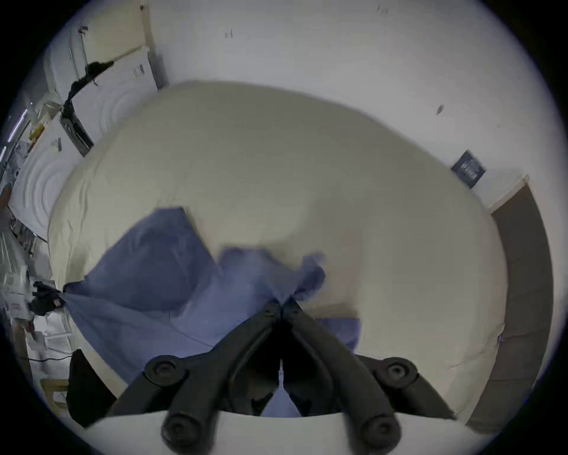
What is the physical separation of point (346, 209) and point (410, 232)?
0.587 feet

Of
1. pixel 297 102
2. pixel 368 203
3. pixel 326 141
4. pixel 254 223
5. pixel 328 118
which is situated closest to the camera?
pixel 254 223

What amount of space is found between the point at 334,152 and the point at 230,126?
0.35 metres

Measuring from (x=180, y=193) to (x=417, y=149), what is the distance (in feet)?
2.99

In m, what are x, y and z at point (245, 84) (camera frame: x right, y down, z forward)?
(-0.201, -0.742, 0.647)

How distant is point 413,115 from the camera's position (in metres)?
0.45

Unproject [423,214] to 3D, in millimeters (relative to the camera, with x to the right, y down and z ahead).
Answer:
(388, -38, 363)

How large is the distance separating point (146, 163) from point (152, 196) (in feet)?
0.56

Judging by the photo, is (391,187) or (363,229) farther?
(391,187)

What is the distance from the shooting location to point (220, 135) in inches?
17.92

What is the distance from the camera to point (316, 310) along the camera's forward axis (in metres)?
0.26

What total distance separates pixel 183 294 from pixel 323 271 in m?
0.24

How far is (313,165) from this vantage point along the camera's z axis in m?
0.40

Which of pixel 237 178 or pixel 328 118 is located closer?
pixel 237 178

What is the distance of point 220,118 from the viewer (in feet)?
1.68

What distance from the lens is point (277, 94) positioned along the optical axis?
64.1 centimetres

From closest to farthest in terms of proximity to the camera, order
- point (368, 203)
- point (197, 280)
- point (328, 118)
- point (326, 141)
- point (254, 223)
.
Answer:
point (197, 280)
point (254, 223)
point (368, 203)
point (326, 141)
point (328, 118)

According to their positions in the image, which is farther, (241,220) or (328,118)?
(328,118)

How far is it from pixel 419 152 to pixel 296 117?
21.72 inches

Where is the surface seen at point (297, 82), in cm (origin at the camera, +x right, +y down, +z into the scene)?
(6.0, -64.6, 56.2)

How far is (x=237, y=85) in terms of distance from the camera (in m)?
0.67

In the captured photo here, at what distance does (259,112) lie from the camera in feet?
1.78

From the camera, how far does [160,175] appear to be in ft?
1.22
